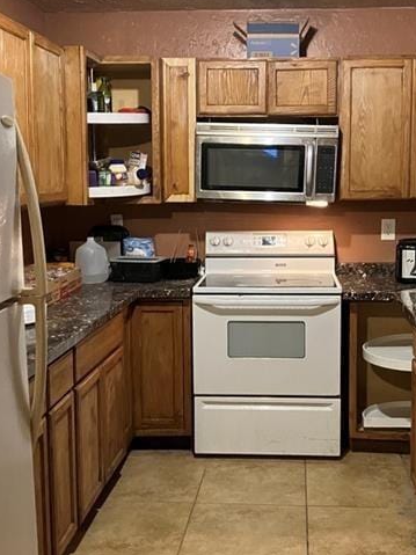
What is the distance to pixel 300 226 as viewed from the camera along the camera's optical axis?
4121 millimetres

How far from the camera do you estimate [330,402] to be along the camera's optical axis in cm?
355

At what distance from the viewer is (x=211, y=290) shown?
3545mm

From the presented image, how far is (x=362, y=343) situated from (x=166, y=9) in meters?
2.11

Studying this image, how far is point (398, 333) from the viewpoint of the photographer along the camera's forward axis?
364 cm

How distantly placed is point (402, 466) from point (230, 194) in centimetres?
164

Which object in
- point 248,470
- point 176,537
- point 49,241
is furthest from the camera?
point 49,241

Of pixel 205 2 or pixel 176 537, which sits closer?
pixel 176 537

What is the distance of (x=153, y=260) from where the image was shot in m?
3.89

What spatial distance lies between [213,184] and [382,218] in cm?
102

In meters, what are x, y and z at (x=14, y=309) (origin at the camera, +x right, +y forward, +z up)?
(-0.41, 1.54, -0.07)

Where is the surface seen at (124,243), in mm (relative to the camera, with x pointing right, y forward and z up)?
(-464, 4057, 188)

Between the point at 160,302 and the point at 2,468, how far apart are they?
220 centimetres

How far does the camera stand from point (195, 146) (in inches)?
149

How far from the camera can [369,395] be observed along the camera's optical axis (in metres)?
3.71

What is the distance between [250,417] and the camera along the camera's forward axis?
11.8ft

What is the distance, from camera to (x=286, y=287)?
3.55 meters

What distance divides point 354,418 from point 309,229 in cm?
111

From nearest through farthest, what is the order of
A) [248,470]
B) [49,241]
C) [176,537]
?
[176,537] < [248,470] < [49,241]

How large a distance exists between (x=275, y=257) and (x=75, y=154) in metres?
1.21

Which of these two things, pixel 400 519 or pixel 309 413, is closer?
pixel 400 519

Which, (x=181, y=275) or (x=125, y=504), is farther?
(x=181, y=275)

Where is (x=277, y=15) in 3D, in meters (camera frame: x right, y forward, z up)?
(0.38, 3.95, 1.44)
